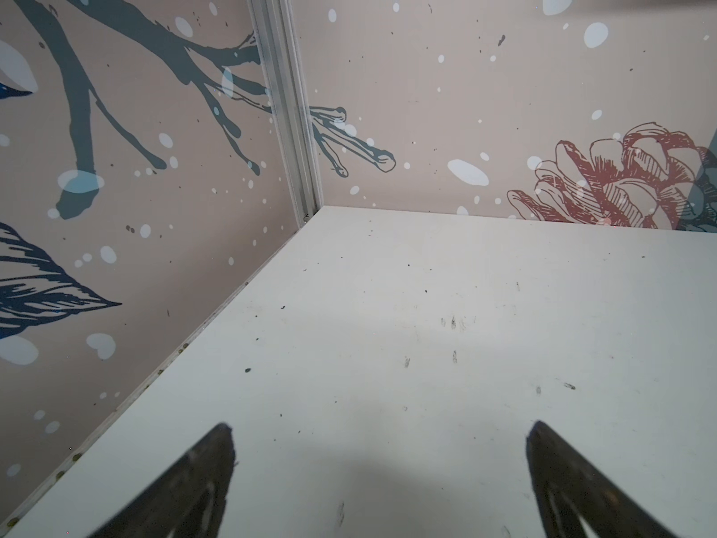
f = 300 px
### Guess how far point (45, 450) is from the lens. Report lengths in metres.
0.261 metres.

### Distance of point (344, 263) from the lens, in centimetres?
37.5 centimetres.

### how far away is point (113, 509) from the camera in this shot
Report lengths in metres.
0.194 metres.

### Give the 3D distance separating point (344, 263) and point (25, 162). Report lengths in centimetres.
27.2 centimetres.

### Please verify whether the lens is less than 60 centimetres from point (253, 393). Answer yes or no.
Yes.

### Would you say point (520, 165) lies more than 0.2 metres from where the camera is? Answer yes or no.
Yes.

